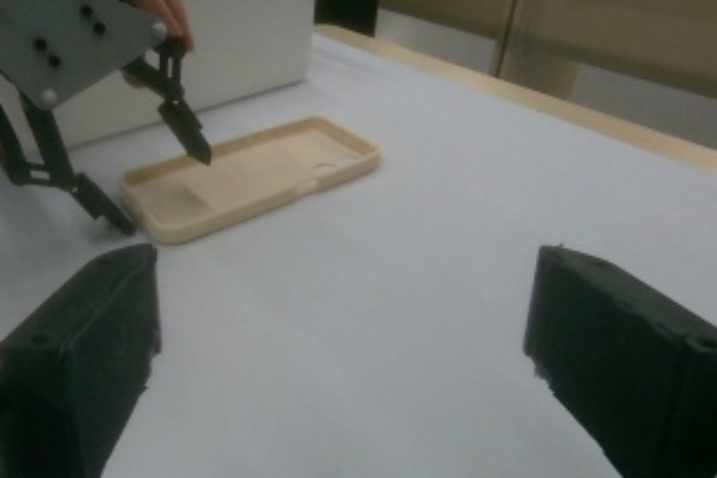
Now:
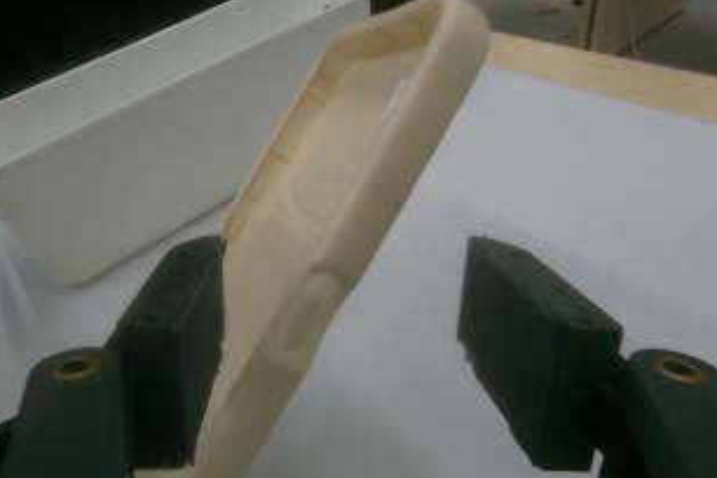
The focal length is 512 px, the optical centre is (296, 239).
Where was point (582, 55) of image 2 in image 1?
[468, 69]
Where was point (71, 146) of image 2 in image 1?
hidden
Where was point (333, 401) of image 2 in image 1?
[254, 231]
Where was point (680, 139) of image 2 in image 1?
[520, 118]
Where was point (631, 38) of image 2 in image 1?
hidden
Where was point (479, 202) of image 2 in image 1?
[377, 136]
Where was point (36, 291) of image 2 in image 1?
hidden
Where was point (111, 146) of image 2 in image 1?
hidden
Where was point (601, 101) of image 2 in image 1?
[473, 92]
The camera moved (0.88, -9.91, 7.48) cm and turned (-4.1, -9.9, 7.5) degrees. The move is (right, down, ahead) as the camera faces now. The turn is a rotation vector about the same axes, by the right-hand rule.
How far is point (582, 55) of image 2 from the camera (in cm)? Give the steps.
Same point in image 1: (468, 69)
Lens distortion: small
Without the rotation = (468, 69) rotated by (4.1, 9.9, -7.5) degrees = (551, -17)
Shift in y = -17 - 55 = -72 px
Pixels from centre = -17 - 239 = -256 px
Depth = (focal length · move down - pixels from centre · move ahead) / shift = (512 · (-9.91) - (-256) · 7.48) / (-72) = (-5073.92 - (-1914.88)) / (-72) = -3159.04 / (-72) = 43.9 cm
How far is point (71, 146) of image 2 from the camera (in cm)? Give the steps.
Same point in image 1: hidden, so can't triangulate
Estimated depth ≈ 27.2 cm
